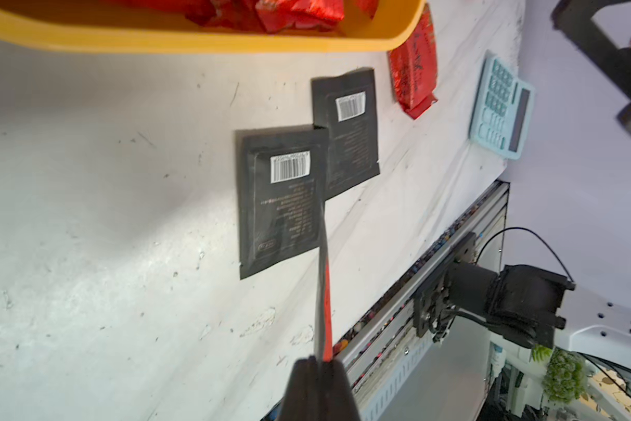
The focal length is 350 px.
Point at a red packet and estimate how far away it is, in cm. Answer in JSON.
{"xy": [412, 59], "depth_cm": 31.2}
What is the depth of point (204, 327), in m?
0.217
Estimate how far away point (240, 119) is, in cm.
21.0
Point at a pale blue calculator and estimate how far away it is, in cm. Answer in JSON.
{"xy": [506, 96], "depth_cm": 54.3}
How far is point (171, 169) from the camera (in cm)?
18.3
